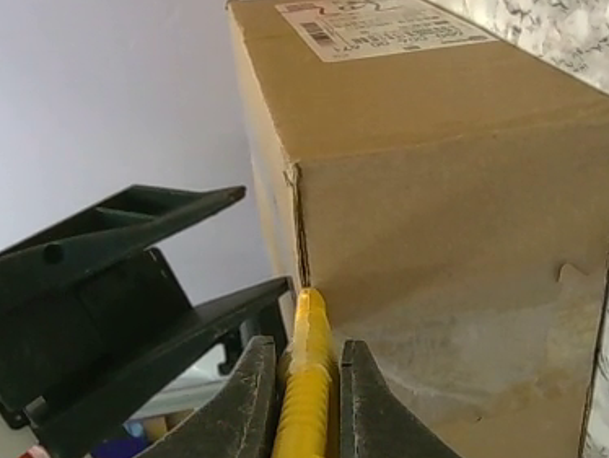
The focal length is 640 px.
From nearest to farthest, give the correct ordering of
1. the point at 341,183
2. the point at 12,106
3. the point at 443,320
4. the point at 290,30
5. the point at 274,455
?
the point at 274,455, the point at 341,183, the point at 443,320, the point at 290,30, the point at 12,106

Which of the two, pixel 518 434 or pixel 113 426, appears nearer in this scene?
pixel 518 434

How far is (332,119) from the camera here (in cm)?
19.7

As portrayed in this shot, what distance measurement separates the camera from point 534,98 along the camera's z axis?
0.200m

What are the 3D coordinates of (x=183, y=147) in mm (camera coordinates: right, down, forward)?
(-154, -103, 836)

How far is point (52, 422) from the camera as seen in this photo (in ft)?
0.869

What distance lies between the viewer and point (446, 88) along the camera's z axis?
216mm

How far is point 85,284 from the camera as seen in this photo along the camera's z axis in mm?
298

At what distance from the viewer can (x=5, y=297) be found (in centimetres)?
26.1

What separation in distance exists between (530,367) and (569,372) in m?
0.018

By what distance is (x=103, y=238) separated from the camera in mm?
271

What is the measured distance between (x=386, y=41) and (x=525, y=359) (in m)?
0.146

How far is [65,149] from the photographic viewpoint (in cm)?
81.4

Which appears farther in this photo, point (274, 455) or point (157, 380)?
point (157, 380)

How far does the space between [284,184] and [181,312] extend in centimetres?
16.5

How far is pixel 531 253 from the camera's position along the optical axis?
20.1cm

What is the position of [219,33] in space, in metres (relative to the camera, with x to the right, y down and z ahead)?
(-0.101, -0.233, 0.787)

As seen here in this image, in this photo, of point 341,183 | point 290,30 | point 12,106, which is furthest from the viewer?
point 12,106

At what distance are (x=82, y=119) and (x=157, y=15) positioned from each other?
0.156m

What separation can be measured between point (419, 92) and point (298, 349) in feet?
0.372

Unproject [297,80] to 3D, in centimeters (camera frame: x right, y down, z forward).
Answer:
(-0.2, -5.4, 23.7)

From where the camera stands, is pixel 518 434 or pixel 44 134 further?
pixel 44 134

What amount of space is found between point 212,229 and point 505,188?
73.3 centimetres
